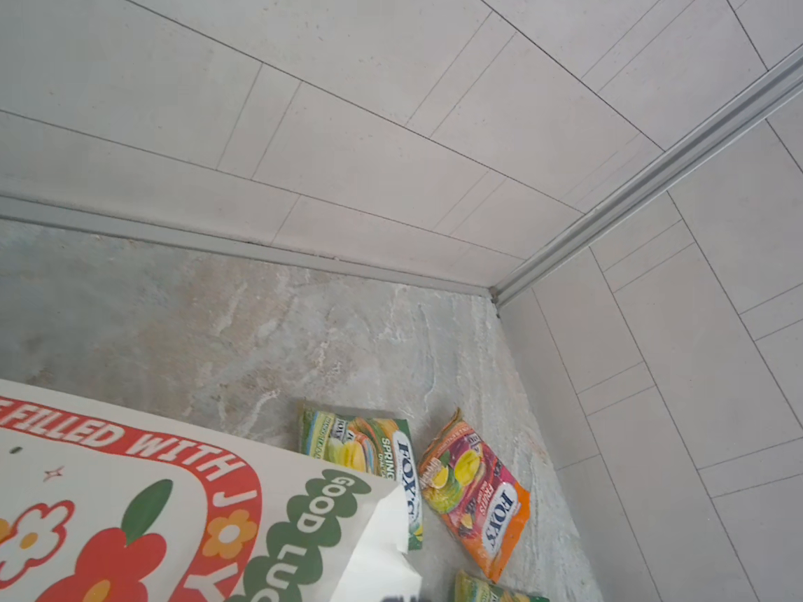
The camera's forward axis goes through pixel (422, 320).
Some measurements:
### Identify the orange pouch and give its position relative to the camera as x, y, z in cm, using the axes x forward, y left, z up.
(56.4, -8.5, -15.7)

